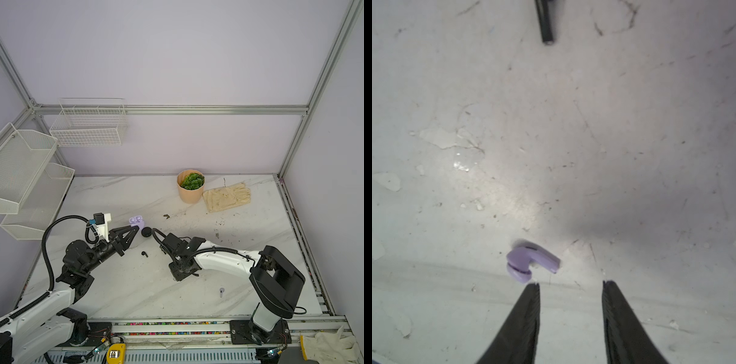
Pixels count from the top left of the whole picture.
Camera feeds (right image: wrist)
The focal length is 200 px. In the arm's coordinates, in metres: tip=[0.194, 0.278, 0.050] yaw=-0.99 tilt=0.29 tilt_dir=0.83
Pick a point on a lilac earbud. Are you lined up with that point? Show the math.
Lilac earbud: pixel (531, 259)
Spot straight below the gripper: (570, 251)
Error right in the image ≈ -0.025 m
Error up in the image ≈ -0.005 m
Image right, in the arm's axes = (cos(yaw), sin(yaw)) = (cos(-0.99), sin(-0.99)) = (0.549, -0.836)
Image up, in the arm's axes = (-sin(yaw), cos(yaw)) = (0.836, 0.549)
Move = error right × image right + error up × image up = -0.025 × (0.549, -0.836) + (-0.005) × (0.836, 0.549) = (-0.018, 0.018) m
Target = tip + move = (0.194, 0.278) + (-0.018, 0.018) = (0.176, 0.296) m
Length of the move = √((-0.018)² + 0.018²) = 0.025 m
Lined up (within 0.02 m)? 0.025 ≥ 0.02, so no
